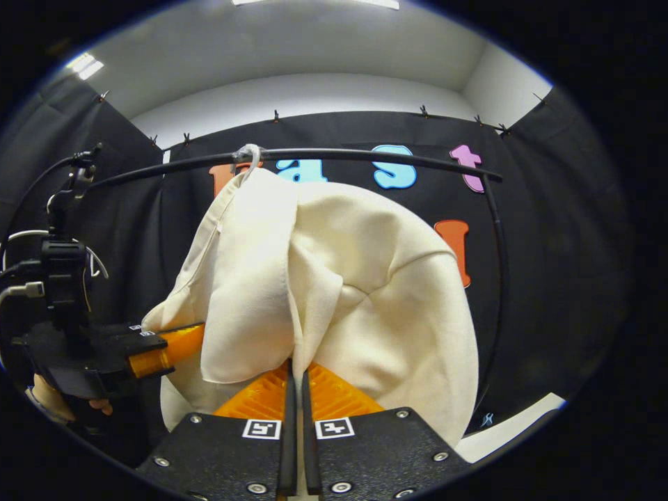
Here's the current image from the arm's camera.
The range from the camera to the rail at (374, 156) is 12 inches.
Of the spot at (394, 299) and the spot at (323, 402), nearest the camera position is the spot at (323, 402).
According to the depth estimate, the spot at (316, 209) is 6 inches from the camera.
